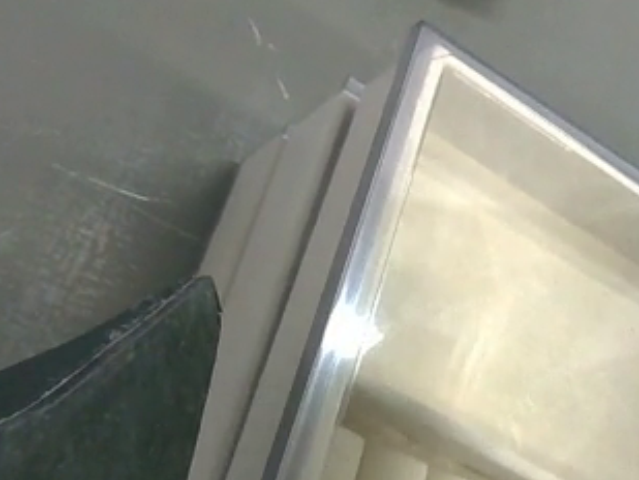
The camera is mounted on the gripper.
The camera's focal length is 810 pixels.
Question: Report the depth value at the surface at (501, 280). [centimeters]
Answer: around 20.1 centimeters

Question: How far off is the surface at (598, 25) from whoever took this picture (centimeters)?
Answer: around 37.5 centimeters

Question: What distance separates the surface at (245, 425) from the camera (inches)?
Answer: around 6.3 inches

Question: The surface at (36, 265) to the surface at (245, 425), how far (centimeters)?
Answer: around 9.7 centimeters

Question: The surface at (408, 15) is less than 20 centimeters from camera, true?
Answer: no

